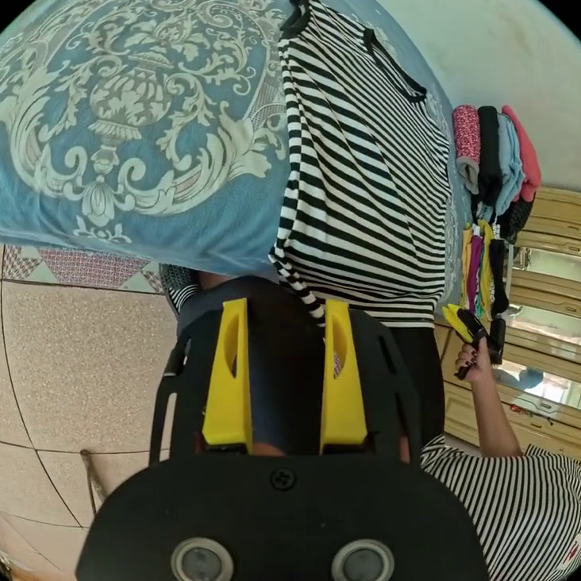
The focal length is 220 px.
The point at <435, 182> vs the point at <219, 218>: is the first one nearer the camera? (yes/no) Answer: No
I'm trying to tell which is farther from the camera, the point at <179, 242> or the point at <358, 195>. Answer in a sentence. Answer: Between the point at <179, 242> and the point at <358, 195>, the object deeper in the scene is the point at <358, 195>.
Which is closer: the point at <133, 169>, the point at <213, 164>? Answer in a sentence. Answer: Of the point at <133, 169> and the point at <213, 164>, the camera is closer to the point at <133, 169>.
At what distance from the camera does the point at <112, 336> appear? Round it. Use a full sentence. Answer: The camera's distance to the point at <112, 336> comes out to 20 inches.
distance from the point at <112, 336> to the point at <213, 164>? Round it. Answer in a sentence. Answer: A straight line from the point at <112, 336> to the point at <213, 164> would be 24 inches long.
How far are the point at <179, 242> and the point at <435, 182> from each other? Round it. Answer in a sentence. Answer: A straight line from the point at <179, 242> to the point at <435, 182> would be 22 inches long.
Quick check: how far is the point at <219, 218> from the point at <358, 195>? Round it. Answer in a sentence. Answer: The distance from the point at <219, 218> to the point at <358, 195> is 7 inches.
